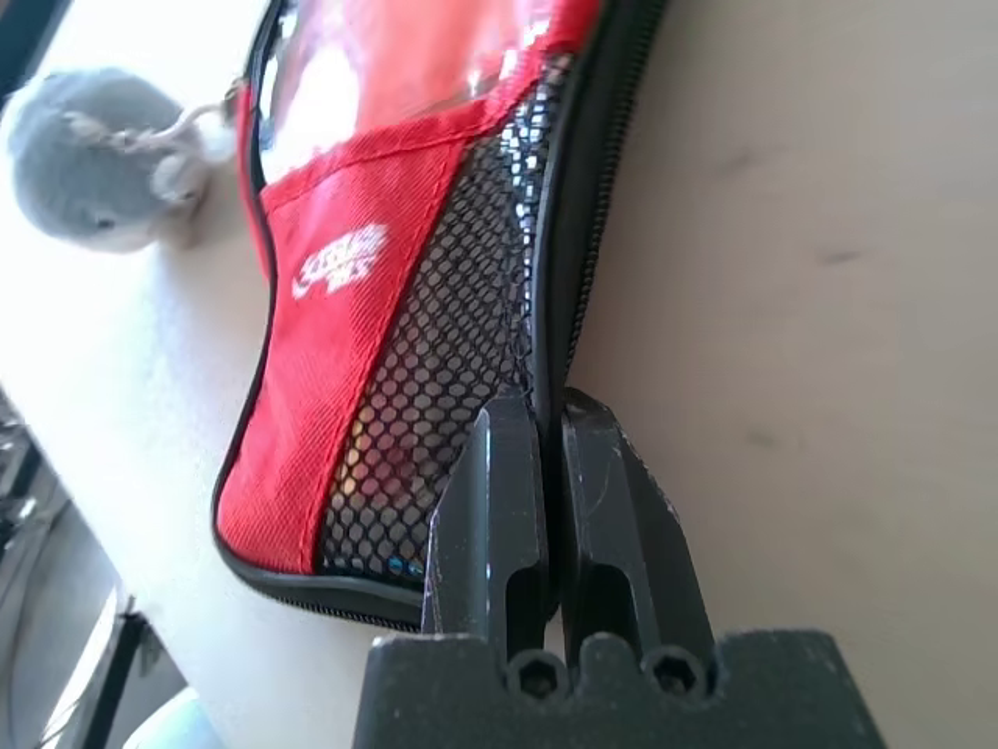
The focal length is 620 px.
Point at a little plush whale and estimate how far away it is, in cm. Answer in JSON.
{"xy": [97, 158], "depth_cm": 22.6}
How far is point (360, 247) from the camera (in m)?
0.151
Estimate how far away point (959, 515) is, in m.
0.103
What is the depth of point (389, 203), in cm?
15.1
